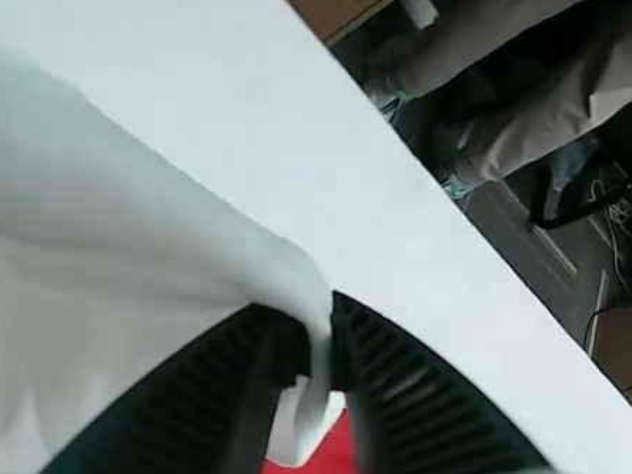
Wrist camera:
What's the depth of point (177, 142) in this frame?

Around 0.32 meters

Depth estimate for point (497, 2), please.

Around 1.28 meters

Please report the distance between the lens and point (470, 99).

Around 1.69 meters

